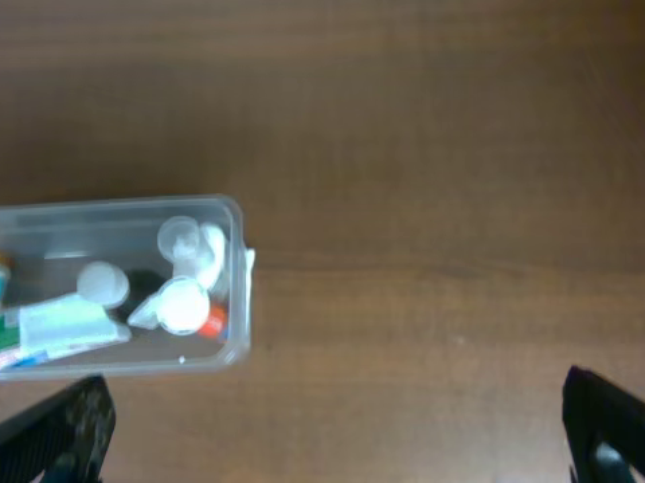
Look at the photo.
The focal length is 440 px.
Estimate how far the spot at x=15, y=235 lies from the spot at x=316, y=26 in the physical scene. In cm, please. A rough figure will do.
~39 centimetres
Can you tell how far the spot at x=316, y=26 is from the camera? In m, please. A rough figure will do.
Roughly 0.53 metres from the viewpoint.
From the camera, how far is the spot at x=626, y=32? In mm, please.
506 millimetres from the camera.
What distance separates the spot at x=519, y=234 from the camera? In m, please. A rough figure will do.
The depth is 0.43 metres.
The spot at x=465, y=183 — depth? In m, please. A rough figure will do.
About 0.45 metres.
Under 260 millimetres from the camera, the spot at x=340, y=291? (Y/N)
N
